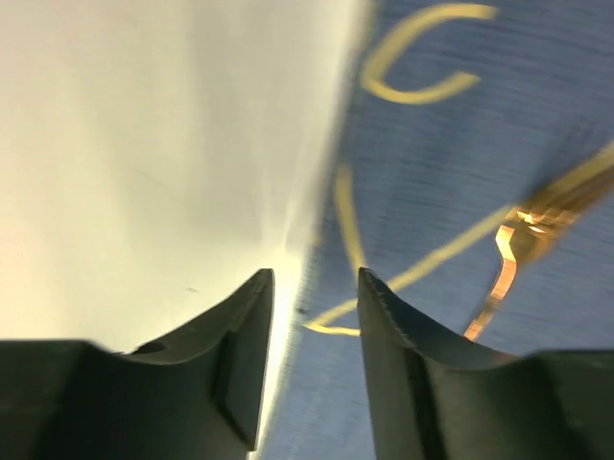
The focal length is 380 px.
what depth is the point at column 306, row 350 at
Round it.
0.19 m
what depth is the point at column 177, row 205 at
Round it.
0.15 m
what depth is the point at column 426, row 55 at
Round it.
0.12 m
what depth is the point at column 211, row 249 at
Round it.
0.16 m
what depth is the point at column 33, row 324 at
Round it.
0.20 m
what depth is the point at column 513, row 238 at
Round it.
0.15 m
